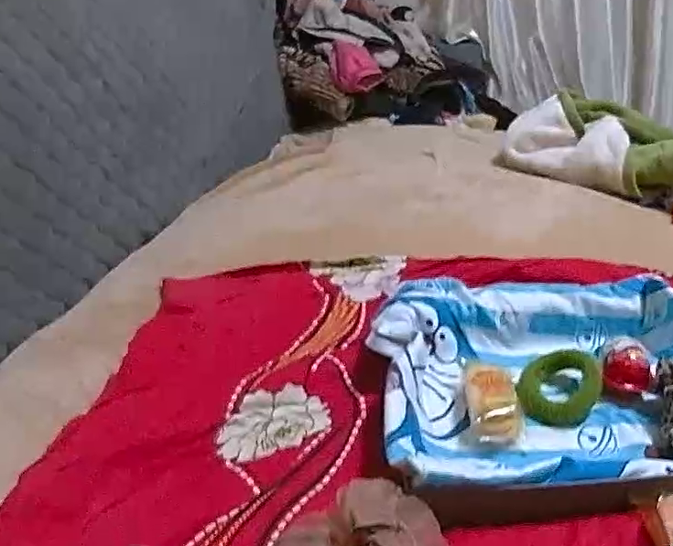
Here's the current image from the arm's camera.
Q: In this picture, how far from the camera is the spot at pixel [353, 68]?
[A] 3.225 metres
[B] 1.768 metres
A: B
Q: For this image, determine the depth of the spot at pixel [552, 511].
[A] 0.665 metres
[B] 1.342 metres
[C] 0.330 metres
A: C
Q: Depth reading at the spot at pixel [502, 490]?
[A] 0.614 metres
[B] 0.327 metres
A: B
Q: Determine whether the spot at pixel [128, 170] or the spot at pixel [44, 314] is closer to the camera.
[A] the spot at pixel [128, 170]
[B] the spot at pixel [44, 314]
A: B
Q: The spot at pixel [667, 422] or the spot at pixel [43, 224], which one's closer?
[A] the spot at pixel [43, 224]
[B] the spot at pixel [667, 422]
A: B
